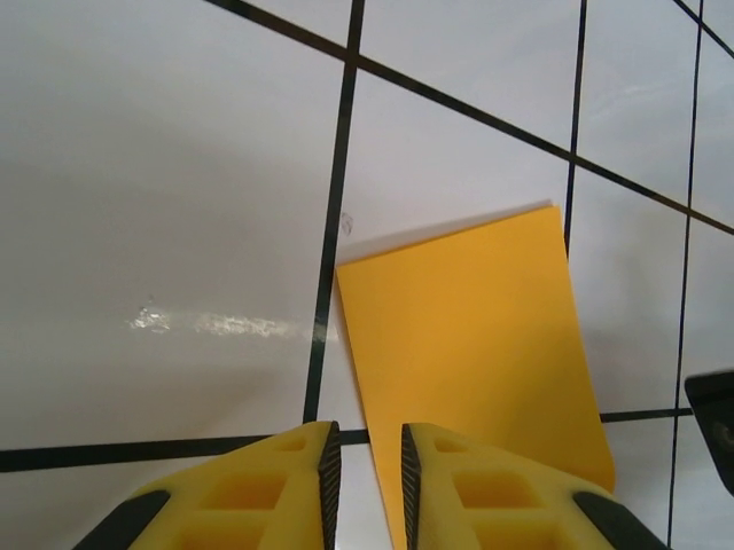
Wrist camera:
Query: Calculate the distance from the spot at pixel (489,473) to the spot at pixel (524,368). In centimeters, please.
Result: 9.4
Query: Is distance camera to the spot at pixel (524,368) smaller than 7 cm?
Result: No.
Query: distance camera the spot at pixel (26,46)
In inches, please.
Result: 3.3
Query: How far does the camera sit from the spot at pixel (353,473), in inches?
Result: 4.7
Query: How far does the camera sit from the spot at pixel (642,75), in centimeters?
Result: 20.2
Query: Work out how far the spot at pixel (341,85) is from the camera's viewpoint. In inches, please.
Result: 4.7
